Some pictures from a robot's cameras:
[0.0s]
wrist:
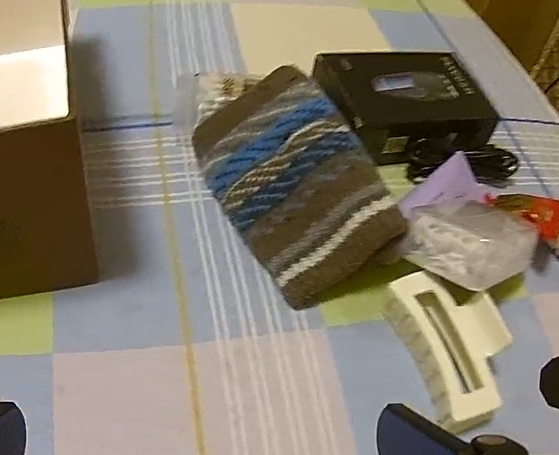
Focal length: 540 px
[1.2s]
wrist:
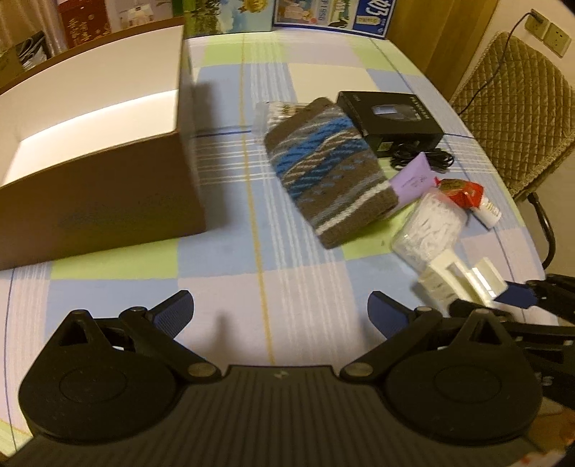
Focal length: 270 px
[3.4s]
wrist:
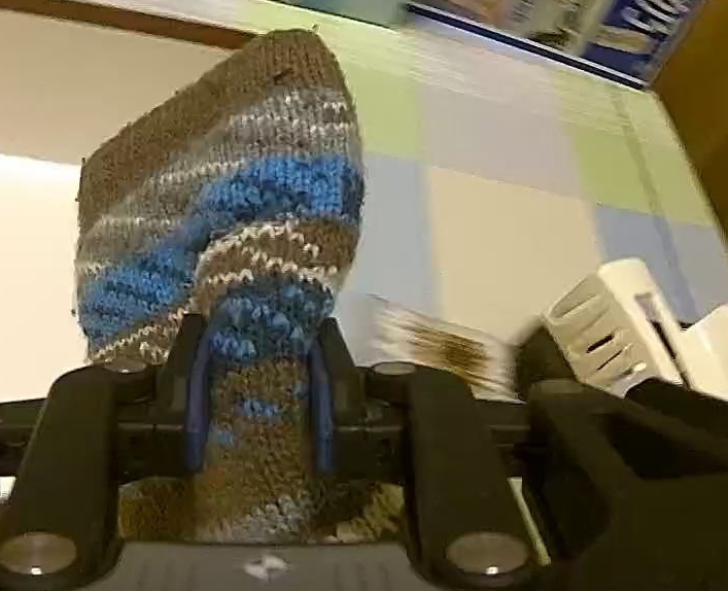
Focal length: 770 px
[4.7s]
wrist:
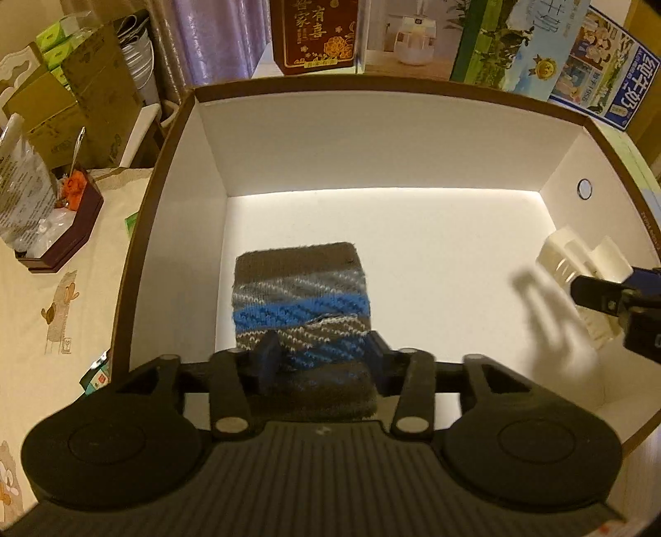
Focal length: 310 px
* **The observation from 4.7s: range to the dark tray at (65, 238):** 52.2cm
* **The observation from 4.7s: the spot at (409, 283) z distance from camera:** 23.0cm
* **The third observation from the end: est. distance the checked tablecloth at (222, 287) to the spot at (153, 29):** 31.6cm
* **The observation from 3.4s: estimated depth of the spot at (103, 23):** 33.6cm
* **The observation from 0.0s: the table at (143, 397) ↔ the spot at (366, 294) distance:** 13.8cm
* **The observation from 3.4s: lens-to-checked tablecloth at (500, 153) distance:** 57.3cm
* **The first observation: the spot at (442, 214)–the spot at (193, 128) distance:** 18.1cm
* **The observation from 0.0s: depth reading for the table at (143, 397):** 24.6cm
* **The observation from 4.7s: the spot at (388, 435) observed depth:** 5.8cm
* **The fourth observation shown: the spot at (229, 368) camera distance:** 8.9cm
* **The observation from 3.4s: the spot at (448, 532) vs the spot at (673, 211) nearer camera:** the spot at (448, 532)
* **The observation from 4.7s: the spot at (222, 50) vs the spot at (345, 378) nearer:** the spot at (345, 378)
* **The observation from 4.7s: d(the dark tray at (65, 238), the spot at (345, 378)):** 70.7cm
